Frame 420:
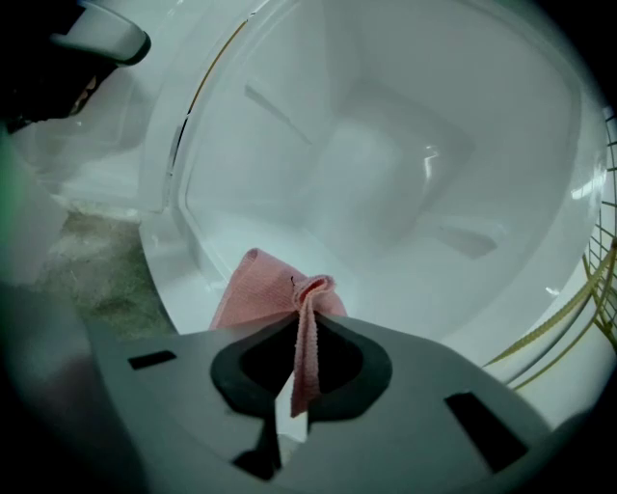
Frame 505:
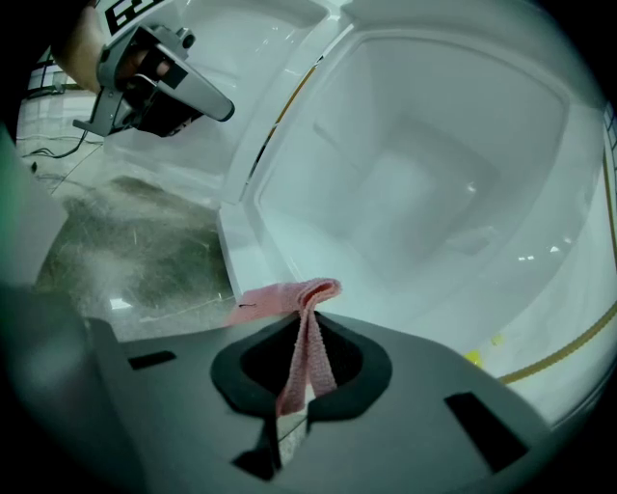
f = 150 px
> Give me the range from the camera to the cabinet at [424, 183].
7.2 inches
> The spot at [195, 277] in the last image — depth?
6.2 inches
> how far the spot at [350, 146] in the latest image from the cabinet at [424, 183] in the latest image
5.3 inches
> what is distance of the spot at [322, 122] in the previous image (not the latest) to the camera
7.0 inches
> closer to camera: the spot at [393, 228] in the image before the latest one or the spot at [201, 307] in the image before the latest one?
the spot at [201, 307] in the image before the latest one
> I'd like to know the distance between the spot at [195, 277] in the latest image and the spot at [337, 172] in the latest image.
10.6 inches
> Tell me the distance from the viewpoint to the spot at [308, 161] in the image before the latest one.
8.3 inches
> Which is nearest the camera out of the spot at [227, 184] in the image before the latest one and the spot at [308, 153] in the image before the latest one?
the spot at [227, 184] in the image before the latest one
